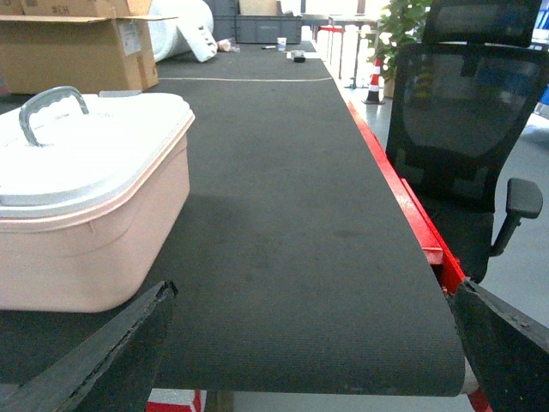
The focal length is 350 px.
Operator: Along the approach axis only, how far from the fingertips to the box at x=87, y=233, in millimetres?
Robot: To be level with the box at x=87, y=233, the gripper must still advance 164 mm.
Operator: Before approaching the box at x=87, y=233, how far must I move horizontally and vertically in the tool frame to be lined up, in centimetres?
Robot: To center the box at x=87, y=233 on the tool axis, the gripper moves 17.6 cm to the left and 9.1 cm down.
